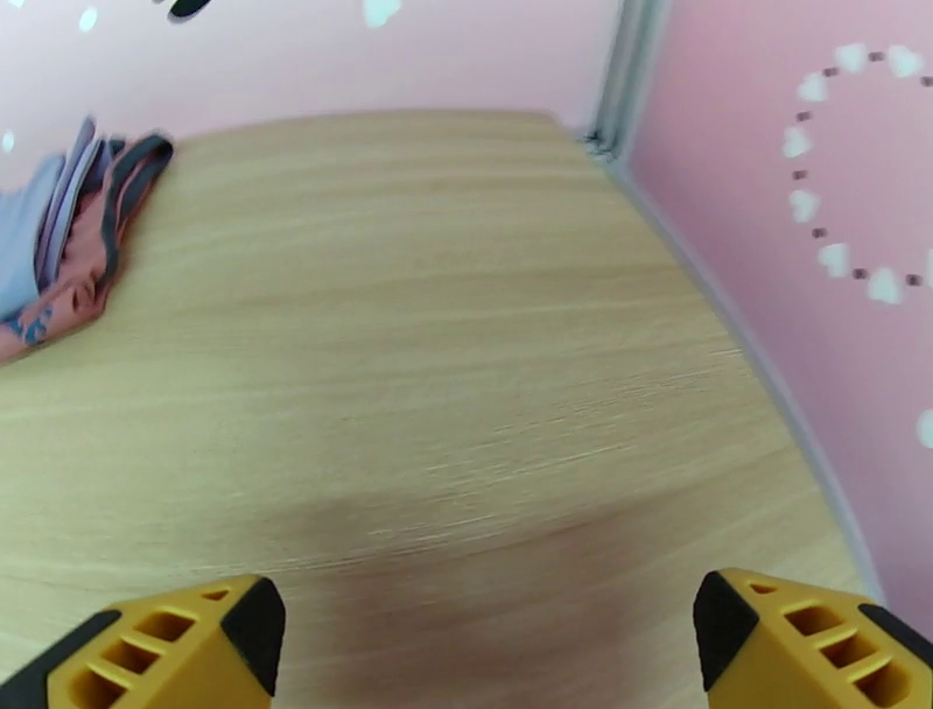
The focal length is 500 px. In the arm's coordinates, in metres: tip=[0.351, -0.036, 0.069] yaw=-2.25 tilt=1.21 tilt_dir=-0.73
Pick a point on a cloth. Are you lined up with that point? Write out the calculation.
Cloth: pixel (72, 301)
Spot straight below the gripper: (463, 656)
Gap right in the image ≈ -0.224 m
Gap up in the image ≈ 0.134 m
Image right, in the arm's axes = (cos(yaw), sin(yaw)) = (cos(-2.25), sin(-2.25)) = (-0.628, -0.778)
Image up, in the arm's axes = (-sin(yaw), cos(yaw)) = (0.778, -0.628)
Move = gap right × image right + gap up × image up = -0.224 × (-0.628, -0.778) + 0.134 × (0.778, -0.628) = (0.245, 0.090) m
Target = tip + move = (0.351, -0.036) + (0.245, 0.090) = (0.596, 0.054) m
Distance to move = √(0.245² + 0.090²) = 0.261 m
Lined up (within 0.02 m)? 0.261 ≥ 0.02, so no
